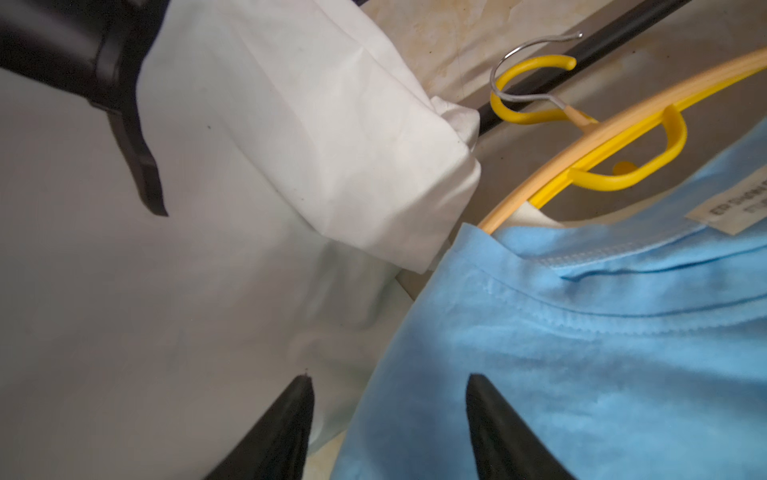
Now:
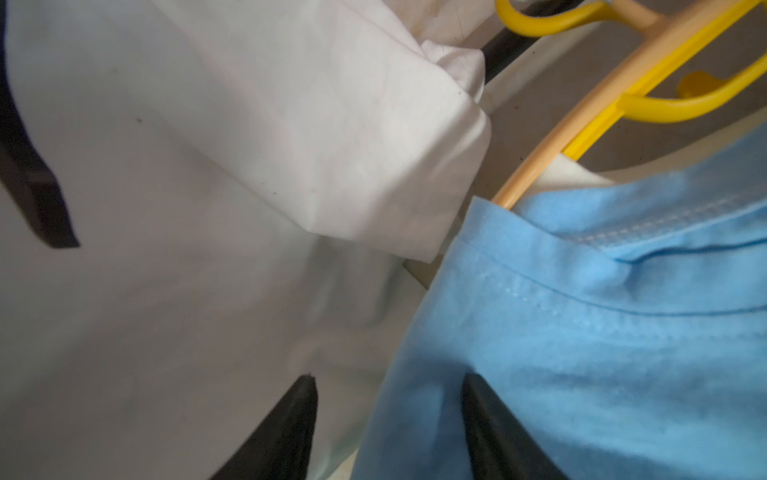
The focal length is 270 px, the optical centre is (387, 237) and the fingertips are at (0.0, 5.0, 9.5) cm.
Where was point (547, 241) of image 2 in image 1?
[513, 258]
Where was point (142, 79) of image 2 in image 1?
[225, 98]
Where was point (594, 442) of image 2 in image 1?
[548, 414]
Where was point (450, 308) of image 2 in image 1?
[440, 299]
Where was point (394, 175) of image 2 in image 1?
[403, 200]
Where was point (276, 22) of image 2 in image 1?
[324, 69]
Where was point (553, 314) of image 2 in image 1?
[516, 308]
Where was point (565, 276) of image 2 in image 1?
[525, 282]
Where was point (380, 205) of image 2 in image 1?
[389, 223]
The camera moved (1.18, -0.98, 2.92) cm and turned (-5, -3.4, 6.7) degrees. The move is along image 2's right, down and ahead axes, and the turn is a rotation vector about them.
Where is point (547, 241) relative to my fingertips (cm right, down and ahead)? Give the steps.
In image 1: (513, 258)
Lens distortion: small
Without the rotation = (513, 258) rotated by (5, 3.4, -6.7) degrees = (533, 218)
Parallax in y = 218 - 241 = -23 px
Pixels from centre = 218 - 237 = -19 px
Depth = (focal length * move down - pixels from centre * move ahead) / parallax = (270 * (-0.98) - (-19) * 2.92) / (-23) = (-264.6 - (-55.48)) / (-23) = -209.12 / (-23) = 9.1 cm
Right of the camera = (x - centre x) * depth / focal length = (547 - 387) * 9.1 / 270 = 5.4 cm
Down from the camera = (y - centre y) * depth / focal length = (241 - 237) * 9.1 / 270 = 0.1 cm
Offset = (right, down, depth) - fingertips = (5.4, 0.1, 9.1) - (0.0, 5.0, 9.5) = (5.4, -4.9, -0.4) cm
Between the fingers? no
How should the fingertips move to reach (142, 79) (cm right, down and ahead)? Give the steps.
In image 1: (225, 98)
Lens distortion: small
Without the rotation = (225, 98) rotated by (5, 3.4, -6.7) degrees = (223, 92)
Parallax in x = 223 - 142 = 81 px
Pixels from centre = 223 - 387 = -164 px
Depth = (focal length * move right - pixels from centre * move ahead) / parallax = (270 * 1.18 - (-164) * 2.92) / 81 = (318.6 - (-478.88)) / 81 = 797.48 / 81 = 9.8 cm
Right of the camera: about -9.0 cm
Down from the camera: about -5.4 cm
Offset = (right, down, depth) - fingertips = (-9.0, -5.4, 9.8) - (0.0, 5.0, 9.5) = (-9.0, -10.4, 0.3) cm
Between the fingers? no
